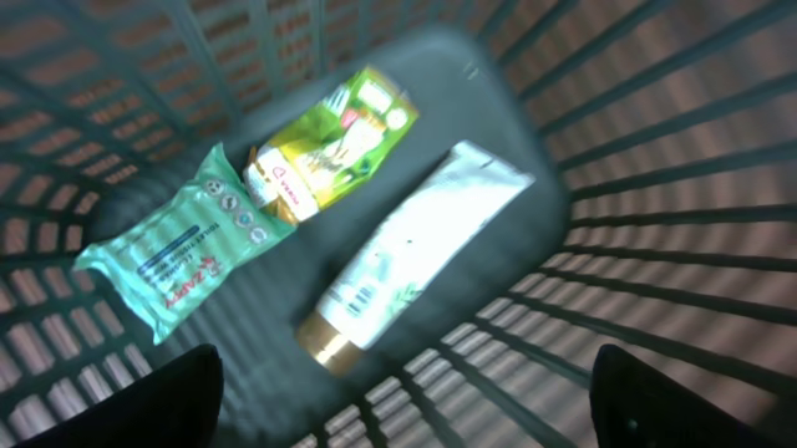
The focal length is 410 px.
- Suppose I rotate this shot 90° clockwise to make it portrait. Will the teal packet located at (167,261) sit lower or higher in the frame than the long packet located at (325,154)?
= higher
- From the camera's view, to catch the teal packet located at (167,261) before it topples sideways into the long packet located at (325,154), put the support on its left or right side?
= right
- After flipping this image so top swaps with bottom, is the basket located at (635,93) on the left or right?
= right
